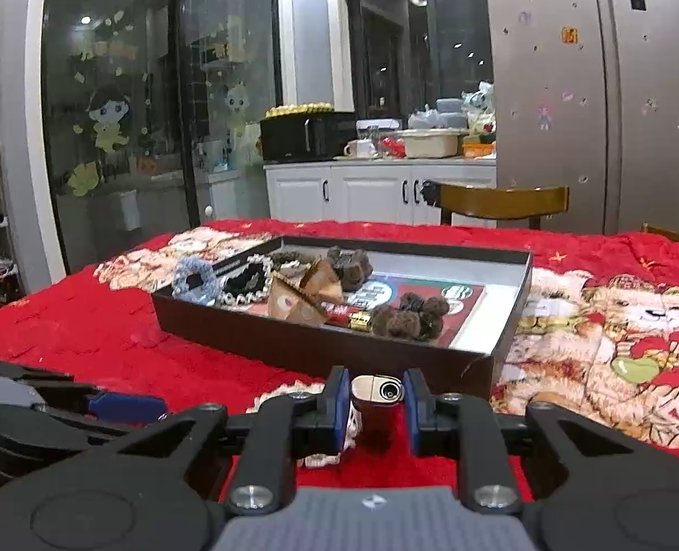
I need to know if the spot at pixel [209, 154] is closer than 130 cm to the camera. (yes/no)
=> No.
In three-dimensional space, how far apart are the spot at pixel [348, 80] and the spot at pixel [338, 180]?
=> ~76.8 cm.
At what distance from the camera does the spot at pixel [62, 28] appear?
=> ~126.7 cm.
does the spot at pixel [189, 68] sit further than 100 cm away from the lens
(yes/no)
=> Yes.
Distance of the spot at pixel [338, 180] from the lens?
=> ~214.7 cm.
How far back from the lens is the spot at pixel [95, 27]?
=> ~141.2 cm.
